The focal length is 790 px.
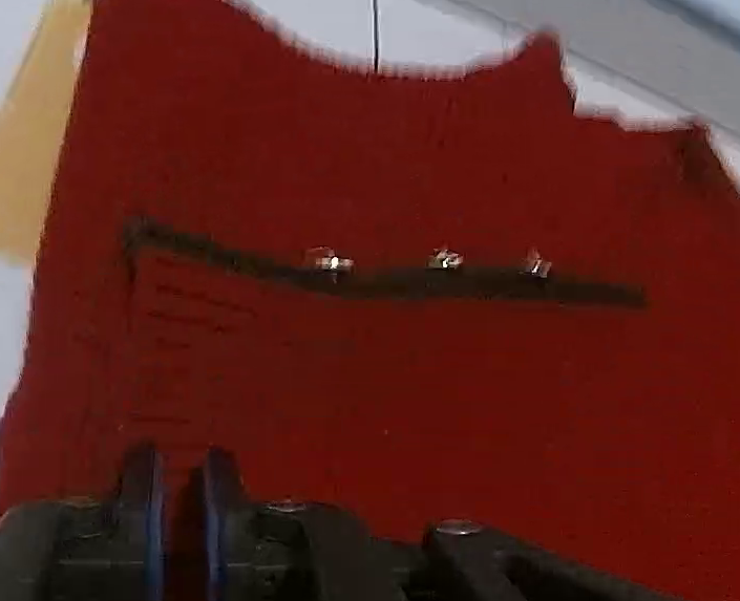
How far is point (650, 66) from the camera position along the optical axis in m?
0.401

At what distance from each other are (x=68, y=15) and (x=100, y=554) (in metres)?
0.204

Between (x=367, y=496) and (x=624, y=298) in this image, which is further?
(x=624, y=298)

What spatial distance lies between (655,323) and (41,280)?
20.2cm

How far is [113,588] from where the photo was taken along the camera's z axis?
9.5cm

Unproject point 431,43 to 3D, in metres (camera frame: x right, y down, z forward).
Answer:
(0.029, -0.107, 0.319)

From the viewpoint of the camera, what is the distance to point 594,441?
0.231 metres

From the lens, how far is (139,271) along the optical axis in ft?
0.628

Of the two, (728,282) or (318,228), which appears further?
(728,282)

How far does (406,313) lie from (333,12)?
14.5cm

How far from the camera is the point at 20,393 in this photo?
0.569ft

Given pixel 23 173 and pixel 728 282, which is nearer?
pixel 23 173

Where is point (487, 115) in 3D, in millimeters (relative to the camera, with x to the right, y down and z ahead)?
(44, -66, 278)

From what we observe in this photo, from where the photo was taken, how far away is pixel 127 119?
208 mm

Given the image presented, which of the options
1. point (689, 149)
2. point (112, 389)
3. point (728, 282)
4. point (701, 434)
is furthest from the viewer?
point (689, 149)

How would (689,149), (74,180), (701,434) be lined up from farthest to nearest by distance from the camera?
(689,149)
(701,434)
(74,180)

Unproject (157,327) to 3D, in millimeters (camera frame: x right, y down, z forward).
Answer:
(-51, 7, 185)

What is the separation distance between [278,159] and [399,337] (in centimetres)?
6.1

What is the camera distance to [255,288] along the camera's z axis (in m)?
0.201

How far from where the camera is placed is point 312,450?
190 mm

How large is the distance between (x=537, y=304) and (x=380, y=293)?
0.057m

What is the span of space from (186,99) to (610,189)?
167 mm

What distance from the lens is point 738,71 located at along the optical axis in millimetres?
458
